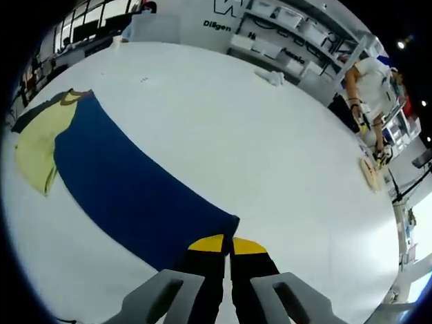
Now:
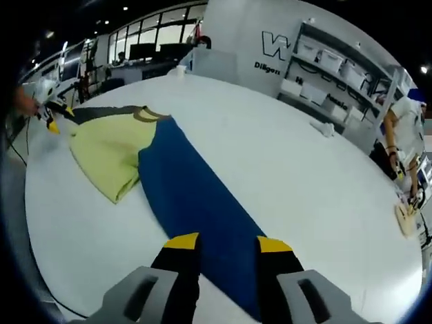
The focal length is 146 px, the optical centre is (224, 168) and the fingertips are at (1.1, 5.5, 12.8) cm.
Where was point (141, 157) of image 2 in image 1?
[57, 144]
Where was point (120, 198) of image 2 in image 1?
[48, 189]
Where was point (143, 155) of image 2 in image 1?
[60, 140]
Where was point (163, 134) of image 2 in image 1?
[80, 112]
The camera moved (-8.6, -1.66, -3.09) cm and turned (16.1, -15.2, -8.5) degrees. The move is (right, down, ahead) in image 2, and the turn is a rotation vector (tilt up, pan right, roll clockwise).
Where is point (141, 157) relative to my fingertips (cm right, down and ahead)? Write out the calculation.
Match in image 1: (57, 144)
Lens distortion: too large to triangulate
Estimated depth ≈ 23.1 cm
Right of the camera ≈ -14.9 cm
Down from the camera ≈ -2.0 cm
Offset = (right, down, depth) - fingertips = (-14.9, -2.0, 23.1) - (1.1, 5.5, 12.8) = (-16.0, -7.5, 10.3) cm
Between the fingers? no
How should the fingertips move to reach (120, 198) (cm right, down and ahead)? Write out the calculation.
Match in image 1: (48, 189)
Lens distortion: too large to triangulate
Estimated depth ≈ 17.8 cm
Right of the camera ≈ -15.8 cm
Down from the camera ≈ 4.4 cm
Offset = (right, down, depth) - fingertips = (-15.8, 4.4, 17.8) - (1.1, 5.5, 12.8) = (-16.9, -1.1, 5.0) cm
Between the fingers? no
